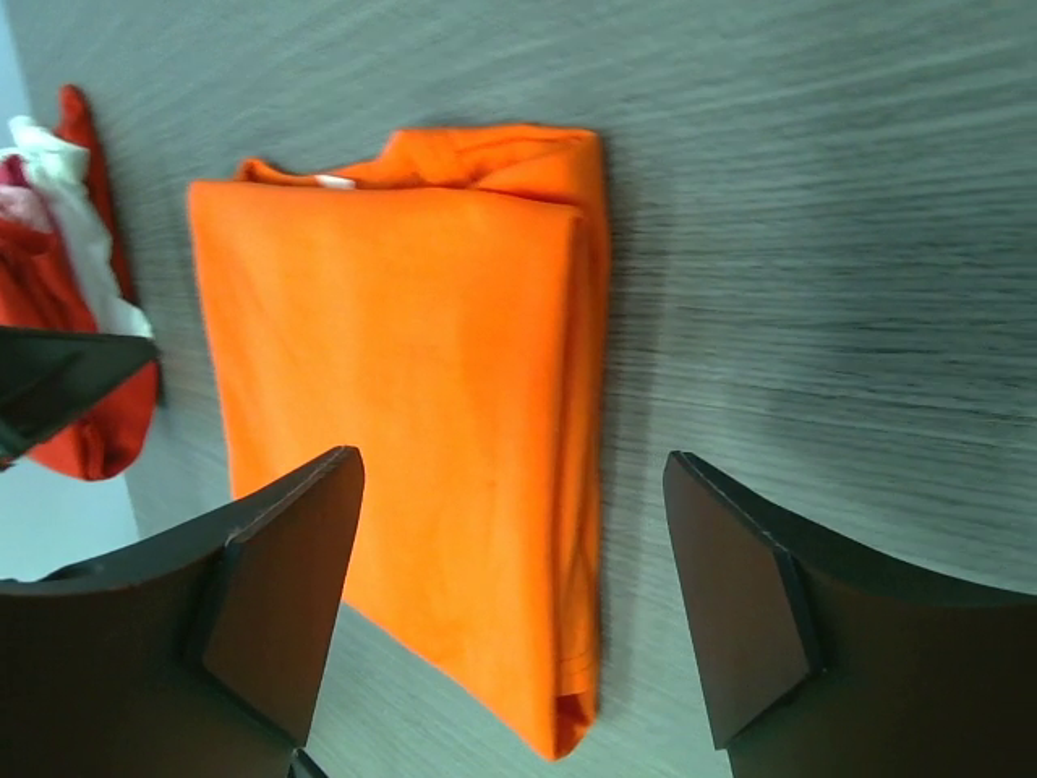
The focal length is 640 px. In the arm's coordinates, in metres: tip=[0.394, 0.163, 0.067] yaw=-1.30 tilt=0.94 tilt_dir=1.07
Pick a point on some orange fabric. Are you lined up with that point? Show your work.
Orange fabric: pixel (412, 316)
Spot straight below the gripper: (638, 415)
Offset right in the image ~ -0.077 m
Offset up in the image ~ 0.022 m
Image right, in the arm's axes = (cos(yaw), sin(yaw)) = (cos(-1.30), sin(-1.30)) = (0.267, -0.964)
Image up, in the arm's axes = (-sin(yaw), cos(yaw)) = (0.964, 0.267)
Move = offset right * image right + offset up * image up = -0.077 * (0.267, -0.964) + 0.022 * (0.964, 0.267) = (0.001, 0.080) m
Goal = tip + move = (0.394, 0.163) + (0.001, 0.080) = (0.395, 0.243) m
Distance to move = sqrt(0.001**2 + 0.080**2) = 0.080 m
Lined up (within 0.02 m)? 0.080 >= 0.02, so no
